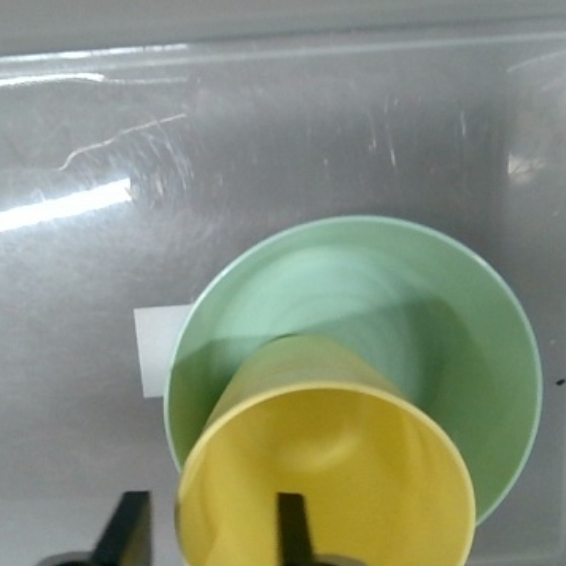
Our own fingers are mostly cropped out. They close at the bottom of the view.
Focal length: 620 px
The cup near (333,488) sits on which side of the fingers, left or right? right
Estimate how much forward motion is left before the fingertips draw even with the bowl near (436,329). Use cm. 7.2 cm
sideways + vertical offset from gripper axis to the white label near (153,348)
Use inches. left: 1.0 in and up: 1.8 in
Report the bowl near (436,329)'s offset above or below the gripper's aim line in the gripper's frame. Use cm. up: 5.2 cm
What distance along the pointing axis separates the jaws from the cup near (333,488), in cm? 6.1 cm
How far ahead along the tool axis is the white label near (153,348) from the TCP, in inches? 2.9 in
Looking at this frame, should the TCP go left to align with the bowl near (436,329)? no
